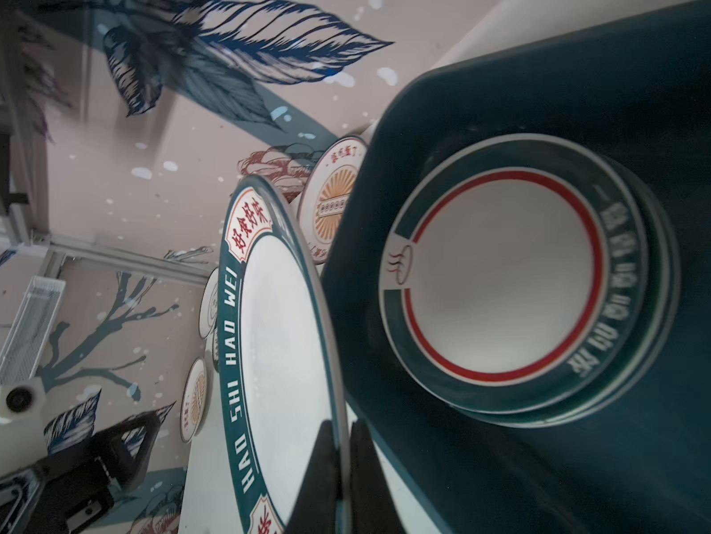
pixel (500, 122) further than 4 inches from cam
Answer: Yes
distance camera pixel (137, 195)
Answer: The depth is 57.3 centimeters.
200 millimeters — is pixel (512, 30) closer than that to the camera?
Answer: No
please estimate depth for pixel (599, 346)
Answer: It's 15.4 centimeters away.
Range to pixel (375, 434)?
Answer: Maybe 19.8 centimeters.
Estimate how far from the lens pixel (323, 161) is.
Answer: Depth: 47.0 centimeters.
